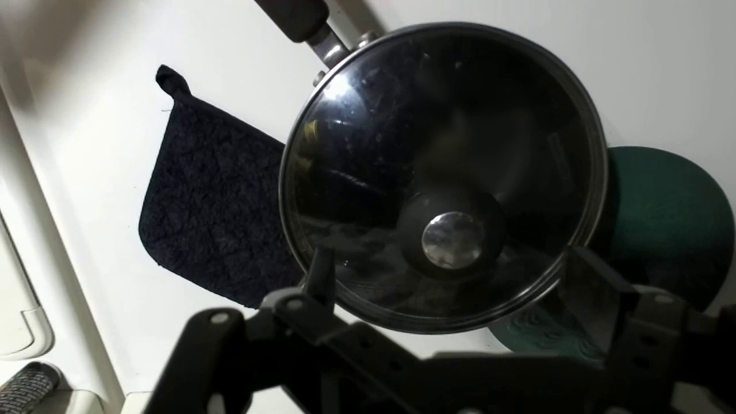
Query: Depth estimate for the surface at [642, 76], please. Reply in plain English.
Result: The depth is 33.5 cm.
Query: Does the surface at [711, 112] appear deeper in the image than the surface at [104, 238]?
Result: No.
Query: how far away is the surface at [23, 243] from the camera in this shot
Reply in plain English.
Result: Around 39.7 cm.
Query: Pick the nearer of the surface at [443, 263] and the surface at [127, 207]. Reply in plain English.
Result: The surface at [443, 263].
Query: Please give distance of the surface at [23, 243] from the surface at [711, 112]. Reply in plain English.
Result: ~61.7 cm
